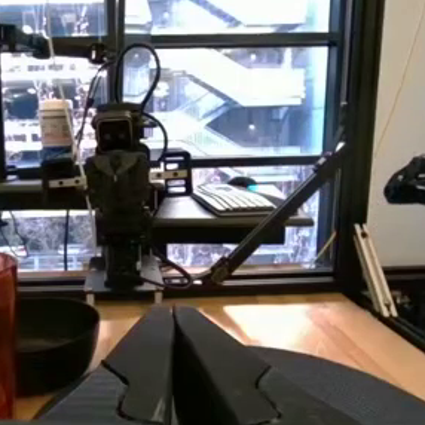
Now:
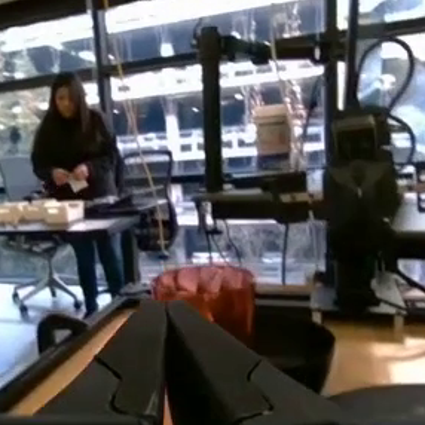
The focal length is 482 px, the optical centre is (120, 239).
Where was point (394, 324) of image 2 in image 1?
[155, 299]
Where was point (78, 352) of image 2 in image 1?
out of view
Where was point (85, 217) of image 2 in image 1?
out of view
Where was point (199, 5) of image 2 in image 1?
out of view
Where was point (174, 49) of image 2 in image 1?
out of view
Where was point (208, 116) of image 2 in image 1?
out of view
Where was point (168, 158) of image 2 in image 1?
out of view
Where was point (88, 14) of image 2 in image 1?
out of view
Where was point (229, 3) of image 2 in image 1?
out of view
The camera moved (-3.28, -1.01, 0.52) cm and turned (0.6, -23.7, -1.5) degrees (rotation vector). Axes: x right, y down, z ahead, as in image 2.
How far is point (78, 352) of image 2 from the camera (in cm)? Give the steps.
Match in image 1: out of view, so can't triangulate
Depth by eye ≈ 68.1 cm
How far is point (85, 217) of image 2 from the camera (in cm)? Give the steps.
Match in image 1: out of view, so can't triangulate
Depth by eye ≈ 255.2 cm
